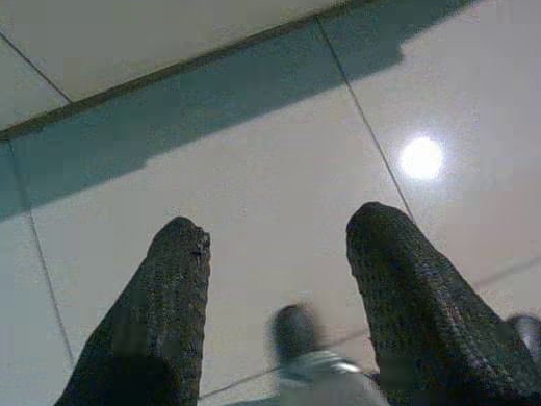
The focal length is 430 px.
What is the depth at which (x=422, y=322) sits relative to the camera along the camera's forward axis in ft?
0.218

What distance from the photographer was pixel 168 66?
62.7 centimetres

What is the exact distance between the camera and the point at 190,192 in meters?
0.620

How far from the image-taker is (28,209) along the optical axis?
2.003ft

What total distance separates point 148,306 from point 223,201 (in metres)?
0.555

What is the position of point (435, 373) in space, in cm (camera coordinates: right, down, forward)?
(2.4, 2.5, 6.3)

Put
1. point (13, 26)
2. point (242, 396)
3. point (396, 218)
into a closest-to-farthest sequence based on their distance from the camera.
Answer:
1. point (396, 218)
2. point (13, 26)
3. point (242, 396)

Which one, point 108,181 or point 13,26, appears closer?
point 13,26

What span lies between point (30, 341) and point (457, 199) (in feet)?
2.139

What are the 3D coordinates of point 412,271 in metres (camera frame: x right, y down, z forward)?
(0.024, 0.012, 0.073)

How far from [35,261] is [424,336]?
655 mm

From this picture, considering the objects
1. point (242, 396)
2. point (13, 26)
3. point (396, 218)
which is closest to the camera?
point (396, 218)

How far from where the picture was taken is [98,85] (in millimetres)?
605

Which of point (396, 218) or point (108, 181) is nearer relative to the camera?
point (396, 218)

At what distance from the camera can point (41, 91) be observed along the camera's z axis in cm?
55.2

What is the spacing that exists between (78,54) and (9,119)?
0.178 meters

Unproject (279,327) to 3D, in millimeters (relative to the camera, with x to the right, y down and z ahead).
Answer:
(12, 172, 587)

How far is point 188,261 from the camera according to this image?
0.263ft

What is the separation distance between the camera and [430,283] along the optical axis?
6.9 cm

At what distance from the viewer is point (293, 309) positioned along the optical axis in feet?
1.934

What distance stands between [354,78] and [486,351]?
2.148 ft

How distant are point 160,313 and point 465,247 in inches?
24.88

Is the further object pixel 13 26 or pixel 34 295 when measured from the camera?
pixel 34 295
